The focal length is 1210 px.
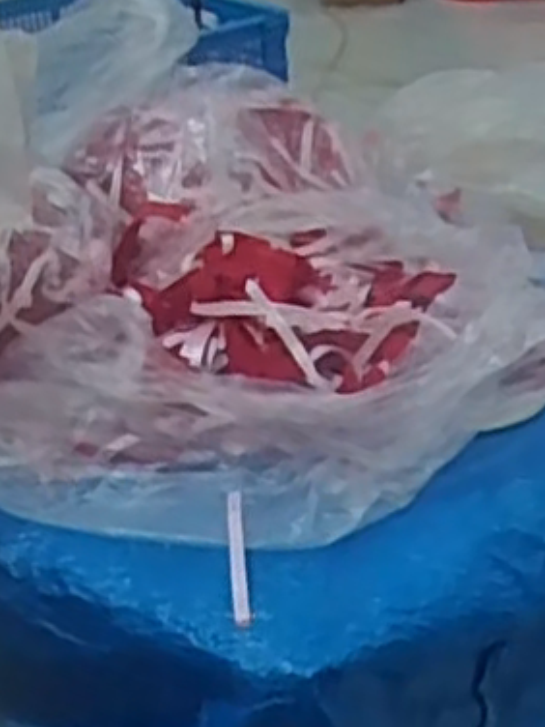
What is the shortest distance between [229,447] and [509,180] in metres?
1.090

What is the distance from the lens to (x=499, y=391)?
2.976ft

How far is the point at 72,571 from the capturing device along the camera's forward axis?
83.2cm

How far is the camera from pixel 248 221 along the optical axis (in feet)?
3.583

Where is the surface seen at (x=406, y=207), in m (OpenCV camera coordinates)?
(0.115, -0.132, 1.055)

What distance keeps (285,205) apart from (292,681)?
1.590 feet

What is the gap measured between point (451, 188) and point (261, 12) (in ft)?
1.520

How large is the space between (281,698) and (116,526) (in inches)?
7.45

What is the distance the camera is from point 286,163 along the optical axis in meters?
1.160

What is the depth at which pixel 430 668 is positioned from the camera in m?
0.847

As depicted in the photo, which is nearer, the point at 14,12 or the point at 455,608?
the point at 455,608

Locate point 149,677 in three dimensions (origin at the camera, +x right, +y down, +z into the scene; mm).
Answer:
(-82, 211, 801)

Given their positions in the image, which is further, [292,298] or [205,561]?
[292,298]

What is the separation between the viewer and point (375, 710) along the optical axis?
79.1 centimetres

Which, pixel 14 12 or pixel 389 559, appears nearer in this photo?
pixel 389 559

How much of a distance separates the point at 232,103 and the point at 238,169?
0.258 ft

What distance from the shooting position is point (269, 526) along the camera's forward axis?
0.827 m

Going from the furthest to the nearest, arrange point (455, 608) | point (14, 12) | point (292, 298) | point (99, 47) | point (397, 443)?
point (14, 12), point (99, 47), point (292, 298), point (397, 443), point (455, 608)

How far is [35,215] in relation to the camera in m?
1.019

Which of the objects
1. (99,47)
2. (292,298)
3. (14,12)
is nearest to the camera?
(292,298)

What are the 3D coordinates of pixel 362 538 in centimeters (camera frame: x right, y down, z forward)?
(6.2, 12.0, 82.6)

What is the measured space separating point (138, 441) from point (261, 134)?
36.5cm

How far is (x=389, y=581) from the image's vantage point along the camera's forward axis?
0.795m
